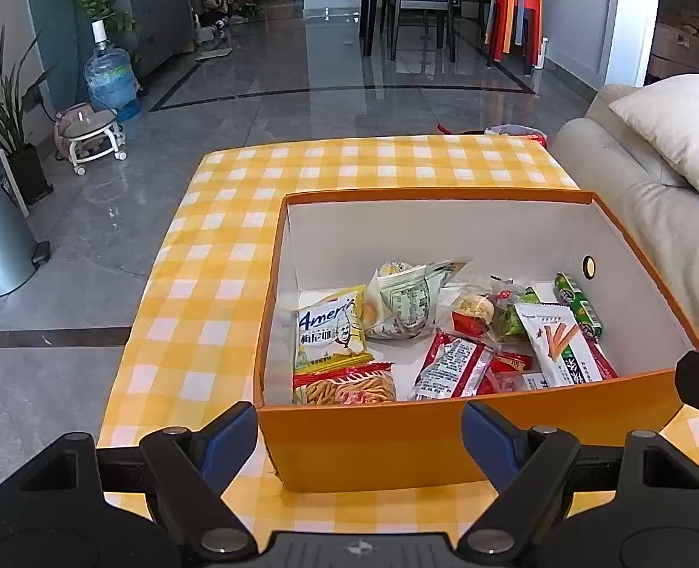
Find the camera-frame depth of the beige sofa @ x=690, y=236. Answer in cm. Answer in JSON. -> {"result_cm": 55.6}
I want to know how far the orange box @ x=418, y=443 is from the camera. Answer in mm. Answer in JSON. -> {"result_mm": 248}
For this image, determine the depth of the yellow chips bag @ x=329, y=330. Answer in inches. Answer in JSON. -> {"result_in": 15.0}
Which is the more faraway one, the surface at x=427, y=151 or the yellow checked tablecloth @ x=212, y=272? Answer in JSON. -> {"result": "surface at x=427, y=151"}
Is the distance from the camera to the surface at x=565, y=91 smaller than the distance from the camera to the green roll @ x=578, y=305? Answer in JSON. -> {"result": false}
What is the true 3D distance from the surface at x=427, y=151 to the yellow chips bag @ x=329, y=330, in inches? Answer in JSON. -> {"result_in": 16.2}
